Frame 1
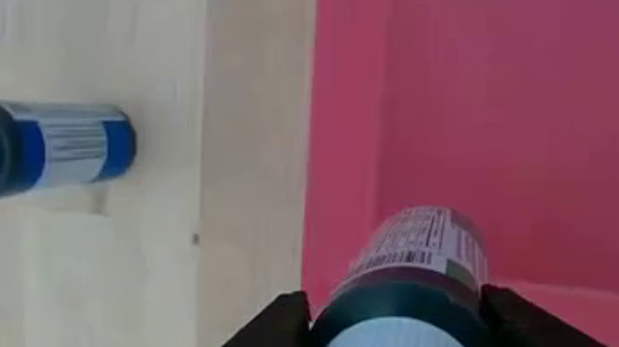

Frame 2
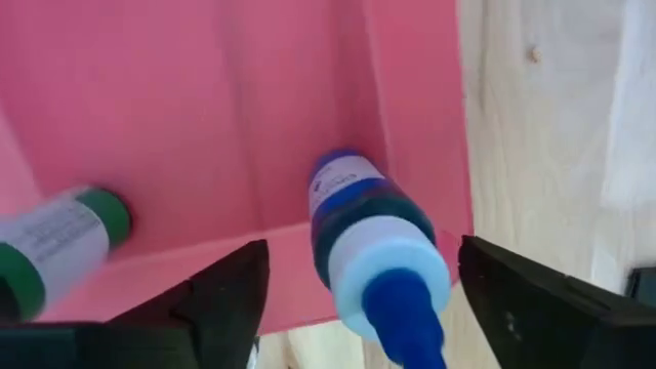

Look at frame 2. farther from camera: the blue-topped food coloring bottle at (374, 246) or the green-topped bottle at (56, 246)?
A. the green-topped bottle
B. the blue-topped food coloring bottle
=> A. the green-topped bottle
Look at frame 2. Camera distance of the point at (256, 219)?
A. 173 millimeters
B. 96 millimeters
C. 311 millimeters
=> A. 173 millimeters
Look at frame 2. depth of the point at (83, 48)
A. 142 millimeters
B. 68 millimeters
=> A. 142 millimeters
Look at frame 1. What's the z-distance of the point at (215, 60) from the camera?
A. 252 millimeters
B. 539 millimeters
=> A. 252 millimeters
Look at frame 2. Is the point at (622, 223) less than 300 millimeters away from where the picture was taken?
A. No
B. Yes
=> B. Yes
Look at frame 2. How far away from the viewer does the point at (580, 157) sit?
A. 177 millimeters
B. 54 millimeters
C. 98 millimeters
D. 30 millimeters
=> A. 177 millimeters
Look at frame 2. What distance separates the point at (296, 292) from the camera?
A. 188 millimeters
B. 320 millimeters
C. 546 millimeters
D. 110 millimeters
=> A. 188 millimeters
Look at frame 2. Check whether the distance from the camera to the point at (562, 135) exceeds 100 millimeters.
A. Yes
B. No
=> A. Yes
